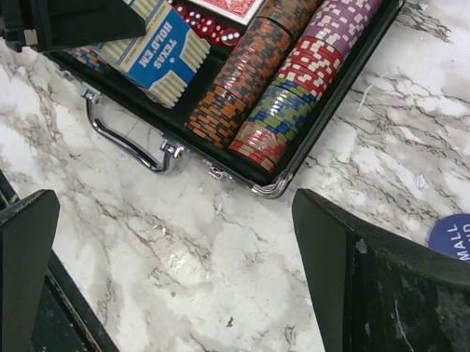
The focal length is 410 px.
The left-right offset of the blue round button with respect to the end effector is 19.7 cm right.
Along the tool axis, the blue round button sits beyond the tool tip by 4.9 cm.
